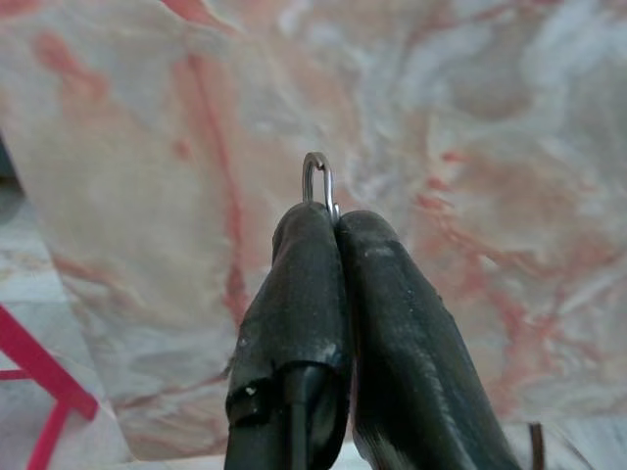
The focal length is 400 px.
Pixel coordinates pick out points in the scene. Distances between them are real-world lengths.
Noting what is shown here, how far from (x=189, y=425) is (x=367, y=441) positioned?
44.3 centimetres

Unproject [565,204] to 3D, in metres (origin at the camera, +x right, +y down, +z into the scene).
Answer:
(0.208, -0.024, 0.324)

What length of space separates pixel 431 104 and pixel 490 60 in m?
0.04

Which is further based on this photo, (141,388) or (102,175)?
(141,388)

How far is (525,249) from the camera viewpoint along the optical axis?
350mm

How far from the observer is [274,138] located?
25.0 centimetres

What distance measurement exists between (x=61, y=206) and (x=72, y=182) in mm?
20

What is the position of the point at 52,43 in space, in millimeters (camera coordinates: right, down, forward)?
(-132, -96, 200)

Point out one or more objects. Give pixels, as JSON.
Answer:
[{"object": "key ring", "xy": [315, 181]}]

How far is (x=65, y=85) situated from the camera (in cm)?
21.2

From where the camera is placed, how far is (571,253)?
0.36 metres

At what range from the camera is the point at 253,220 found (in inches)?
11.25

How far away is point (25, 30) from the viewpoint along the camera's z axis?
195 millimetres

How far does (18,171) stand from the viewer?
236 millimetres

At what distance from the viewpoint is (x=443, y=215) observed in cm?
31.0

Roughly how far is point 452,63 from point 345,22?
71 millimetres

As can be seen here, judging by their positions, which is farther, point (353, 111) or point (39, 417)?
point (39, 417)
